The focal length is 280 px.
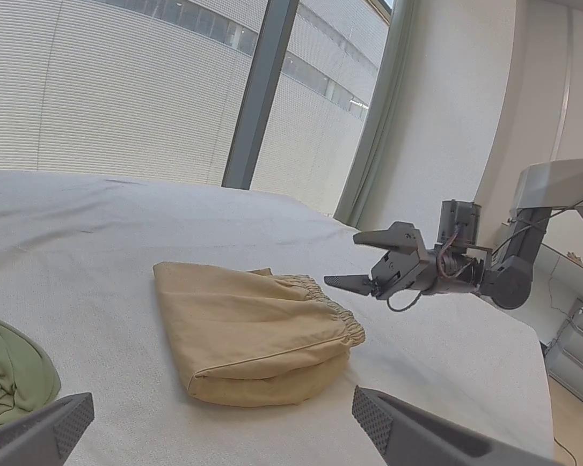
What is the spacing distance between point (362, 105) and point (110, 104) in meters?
1.720

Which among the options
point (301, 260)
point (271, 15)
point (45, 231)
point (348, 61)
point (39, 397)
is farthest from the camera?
point (348, 61)

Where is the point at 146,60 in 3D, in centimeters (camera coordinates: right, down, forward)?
(-58.0, -76.9, 99.2)

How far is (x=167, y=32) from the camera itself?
3.311 ft

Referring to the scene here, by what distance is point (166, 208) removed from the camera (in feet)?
2.491

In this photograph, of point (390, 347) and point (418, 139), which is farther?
point (418, 139)

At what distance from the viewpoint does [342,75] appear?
178.5 centimetres

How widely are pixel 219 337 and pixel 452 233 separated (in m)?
0.323

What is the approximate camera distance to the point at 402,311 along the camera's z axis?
61.4cm

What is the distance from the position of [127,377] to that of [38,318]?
0.436 ft

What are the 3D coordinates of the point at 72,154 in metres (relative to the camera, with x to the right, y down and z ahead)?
(-0.871, -0.352, 0.895)

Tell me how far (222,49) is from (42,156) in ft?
3.240

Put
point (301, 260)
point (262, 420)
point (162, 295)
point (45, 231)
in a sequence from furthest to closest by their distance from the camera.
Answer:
point (301, 260) → point (45, 231) → point (162, 295) → point (262, 420)

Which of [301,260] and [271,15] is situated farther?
[271,15]

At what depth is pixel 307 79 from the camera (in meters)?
1.591

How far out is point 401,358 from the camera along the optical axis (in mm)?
436

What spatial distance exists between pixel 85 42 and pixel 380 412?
1335mm

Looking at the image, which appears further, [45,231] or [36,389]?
[45,231]

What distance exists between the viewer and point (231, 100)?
4.563ft

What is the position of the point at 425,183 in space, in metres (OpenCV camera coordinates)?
(0.953, -0.351, 1.952)

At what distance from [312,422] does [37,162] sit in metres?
1.240

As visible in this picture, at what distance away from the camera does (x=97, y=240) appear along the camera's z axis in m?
0.433

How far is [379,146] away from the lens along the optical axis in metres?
2.023
